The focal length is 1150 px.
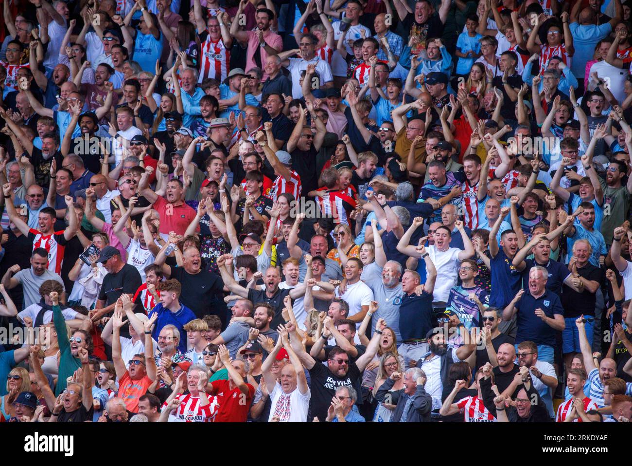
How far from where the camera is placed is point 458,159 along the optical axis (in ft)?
41.7

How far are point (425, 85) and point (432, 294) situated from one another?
283 cm

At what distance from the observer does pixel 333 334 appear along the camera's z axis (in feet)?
36.7

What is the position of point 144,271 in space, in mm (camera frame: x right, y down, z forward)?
(-1799, 403, 12047)

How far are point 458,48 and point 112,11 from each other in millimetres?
4343

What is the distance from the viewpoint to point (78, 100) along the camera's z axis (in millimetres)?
13391

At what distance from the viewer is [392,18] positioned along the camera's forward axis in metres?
13.7

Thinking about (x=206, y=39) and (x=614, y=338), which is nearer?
(x=614, y=338)

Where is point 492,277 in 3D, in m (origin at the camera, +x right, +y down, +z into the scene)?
(1.77, 0.45, 11.53)

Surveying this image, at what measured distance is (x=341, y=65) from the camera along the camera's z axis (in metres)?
13.7

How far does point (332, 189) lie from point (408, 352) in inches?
82.9

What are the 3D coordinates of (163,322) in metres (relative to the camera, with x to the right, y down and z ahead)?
(-1.54, 0.90, 11.56)

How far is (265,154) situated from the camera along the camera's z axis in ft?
41.2

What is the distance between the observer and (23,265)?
1229 centimetres

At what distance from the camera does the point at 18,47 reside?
14.3m

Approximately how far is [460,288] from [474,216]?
0.96m

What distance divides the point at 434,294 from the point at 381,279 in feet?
1.83

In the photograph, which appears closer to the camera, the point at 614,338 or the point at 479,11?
the point at 614,338

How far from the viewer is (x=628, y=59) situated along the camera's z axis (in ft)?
42.8

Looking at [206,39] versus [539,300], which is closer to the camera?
[539,300]

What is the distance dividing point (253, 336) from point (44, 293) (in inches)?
92.9
